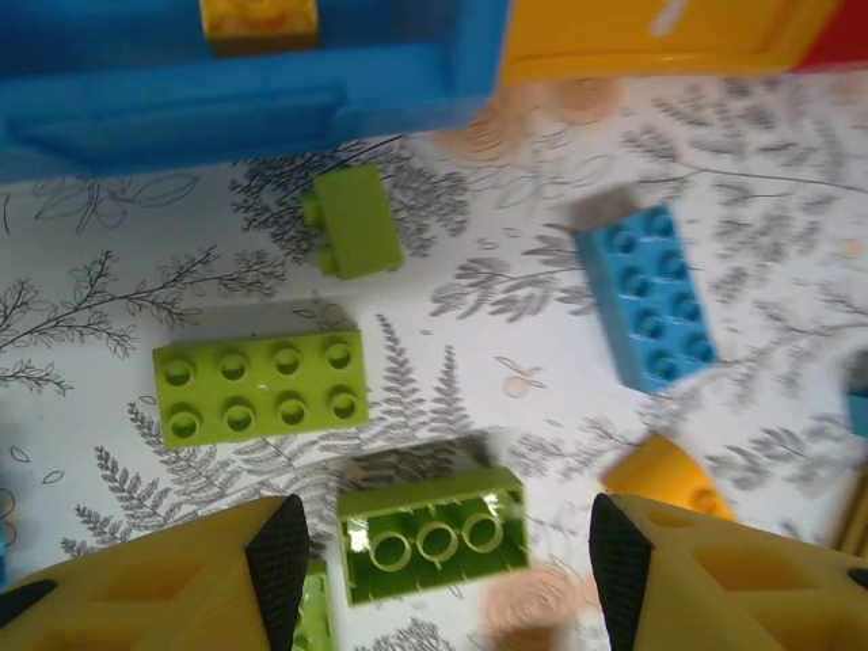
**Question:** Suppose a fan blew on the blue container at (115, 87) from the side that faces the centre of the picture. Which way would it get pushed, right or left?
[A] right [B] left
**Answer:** [B] left

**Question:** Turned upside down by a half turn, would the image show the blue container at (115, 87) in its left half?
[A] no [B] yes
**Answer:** [A] no

